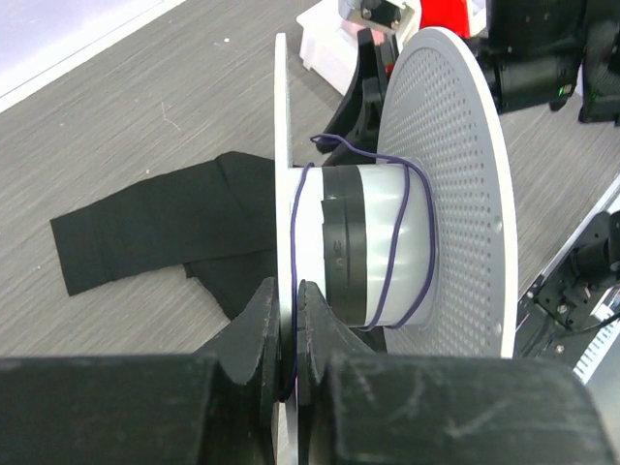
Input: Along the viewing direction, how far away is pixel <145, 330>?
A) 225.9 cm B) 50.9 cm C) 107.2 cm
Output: B
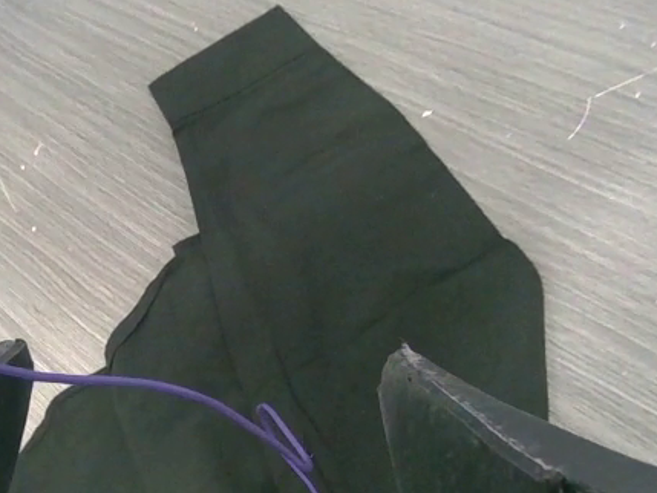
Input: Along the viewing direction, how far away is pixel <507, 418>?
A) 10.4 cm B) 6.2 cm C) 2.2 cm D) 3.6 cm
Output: A
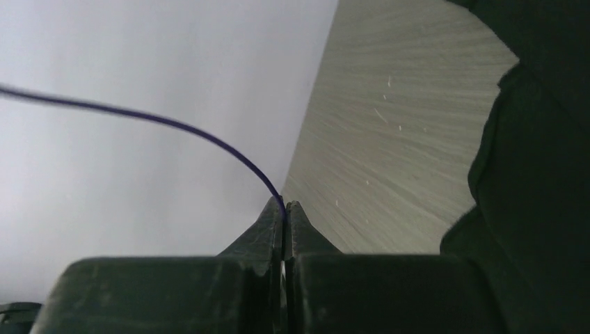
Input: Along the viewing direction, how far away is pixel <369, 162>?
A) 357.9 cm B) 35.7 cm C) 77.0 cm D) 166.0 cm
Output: B
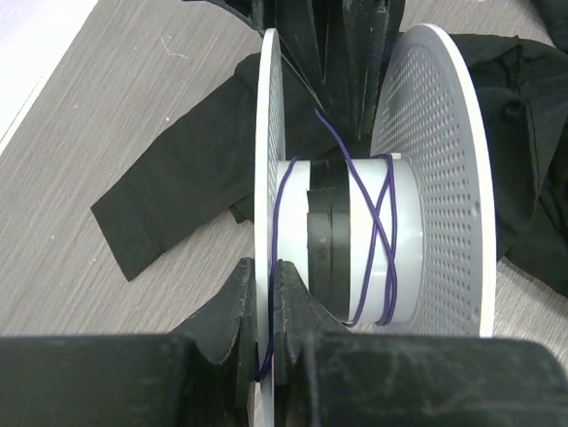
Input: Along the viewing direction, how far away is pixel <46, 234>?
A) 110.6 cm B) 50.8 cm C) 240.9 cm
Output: B
